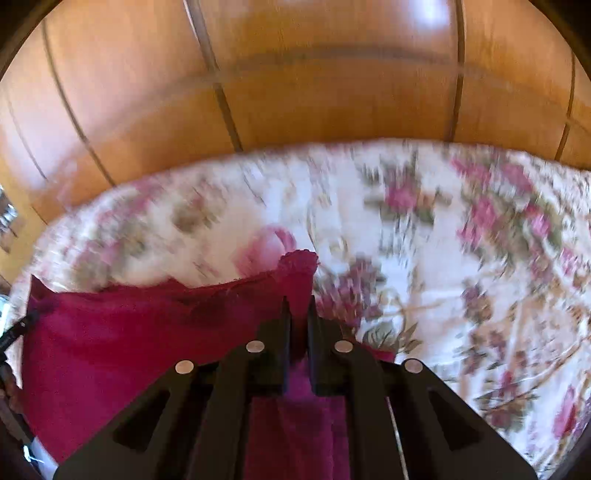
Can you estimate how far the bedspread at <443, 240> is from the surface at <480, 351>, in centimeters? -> 9.9 cm
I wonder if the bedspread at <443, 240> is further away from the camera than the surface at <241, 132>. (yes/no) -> No
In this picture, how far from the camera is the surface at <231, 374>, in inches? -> 2.5 in
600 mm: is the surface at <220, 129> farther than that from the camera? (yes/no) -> No
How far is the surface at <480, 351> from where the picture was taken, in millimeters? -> 110 mm
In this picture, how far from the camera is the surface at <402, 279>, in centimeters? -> 15.6 cm
